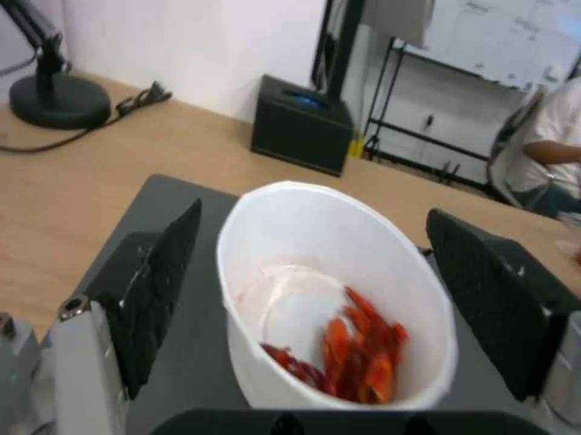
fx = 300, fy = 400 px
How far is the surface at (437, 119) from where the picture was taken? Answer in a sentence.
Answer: The surface at (437, 119) has a depth from the camera of 2.9 metres.
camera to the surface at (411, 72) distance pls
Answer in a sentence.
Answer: Relative to the camera, the surface at (411, 72) sits at a depth of 2.7 metres.
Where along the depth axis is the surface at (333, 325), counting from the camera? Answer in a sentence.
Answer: The surface at (333, 325) lies at roughly 0.3 metres from the camera.
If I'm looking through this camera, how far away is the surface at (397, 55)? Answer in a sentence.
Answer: The surface at (397, 55) has a depth from the camera of 2.6 metres.
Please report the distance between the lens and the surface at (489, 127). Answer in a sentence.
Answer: The z-distance from the camera to the surface at (489, 127) is 2.9 metres.
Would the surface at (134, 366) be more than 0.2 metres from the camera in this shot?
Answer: nope
